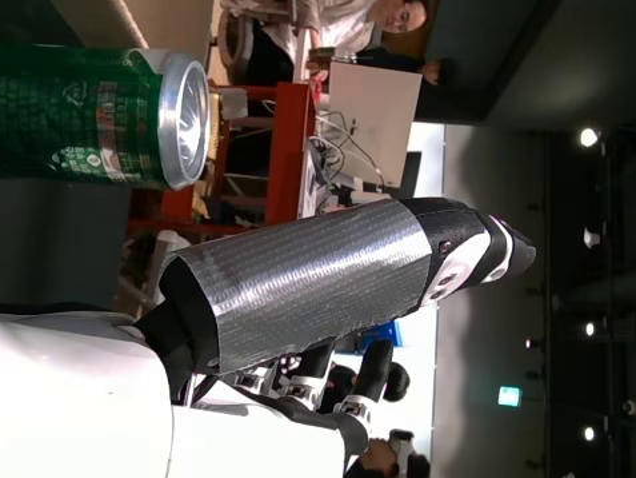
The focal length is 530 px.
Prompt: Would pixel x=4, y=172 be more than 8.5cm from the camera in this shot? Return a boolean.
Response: True

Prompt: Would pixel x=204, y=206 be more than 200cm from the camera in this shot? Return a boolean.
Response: False

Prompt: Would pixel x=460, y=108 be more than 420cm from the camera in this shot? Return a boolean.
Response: True

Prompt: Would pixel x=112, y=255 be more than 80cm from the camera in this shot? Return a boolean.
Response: False

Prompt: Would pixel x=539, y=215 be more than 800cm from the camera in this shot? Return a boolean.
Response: False

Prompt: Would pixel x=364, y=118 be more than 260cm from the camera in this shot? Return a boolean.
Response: False

